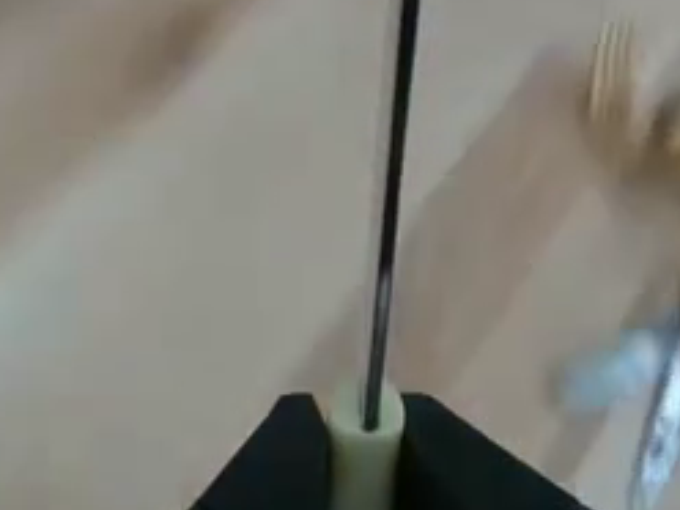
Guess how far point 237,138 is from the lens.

Depth: 28.4 centimeters.

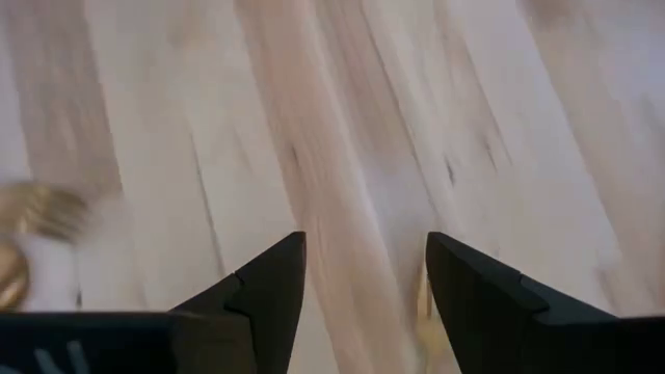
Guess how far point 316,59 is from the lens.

Depth: 20.3 centimeters.

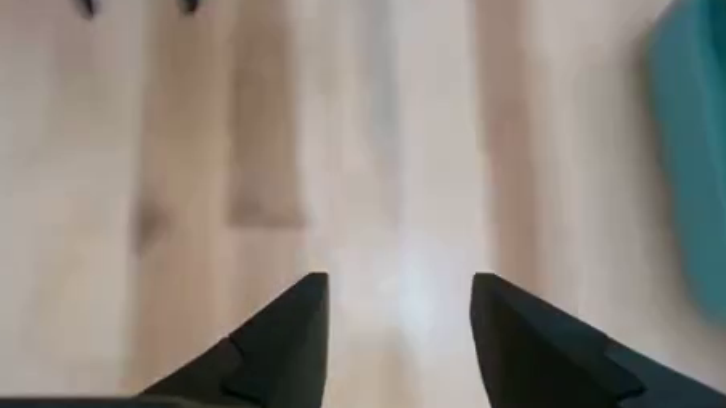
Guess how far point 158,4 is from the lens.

Depth: 27.0 centimeters.

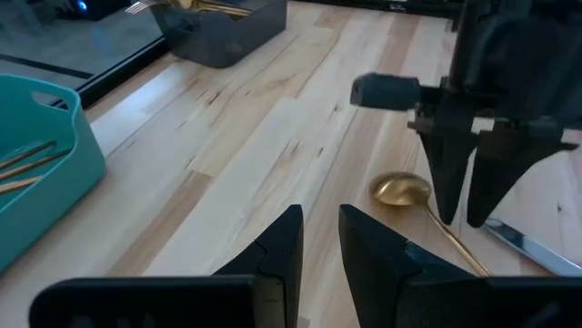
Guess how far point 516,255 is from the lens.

Depth: 22.4 centimeters.

